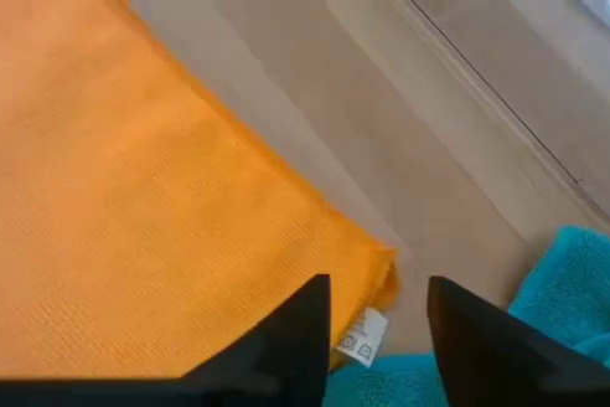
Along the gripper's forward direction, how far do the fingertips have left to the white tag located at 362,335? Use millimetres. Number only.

44

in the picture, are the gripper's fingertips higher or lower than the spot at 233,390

higher

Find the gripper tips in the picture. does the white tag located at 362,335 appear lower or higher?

lower

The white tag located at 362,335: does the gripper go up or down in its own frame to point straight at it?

down

